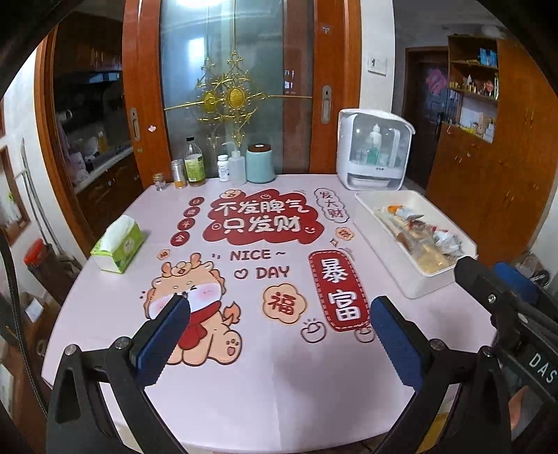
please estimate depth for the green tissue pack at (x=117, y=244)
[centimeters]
About 40.5 cm from the camera.

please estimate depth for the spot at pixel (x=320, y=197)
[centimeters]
About 70.5 cm from the camera.

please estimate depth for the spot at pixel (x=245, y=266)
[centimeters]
About 45.9 cm from the camera.

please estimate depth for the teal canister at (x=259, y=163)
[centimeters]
About 74.1 cm from the camera.

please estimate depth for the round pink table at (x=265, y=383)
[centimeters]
About 26.4 cm from the camera.

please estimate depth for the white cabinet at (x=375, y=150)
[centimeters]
About 66.4 cm from the camera.

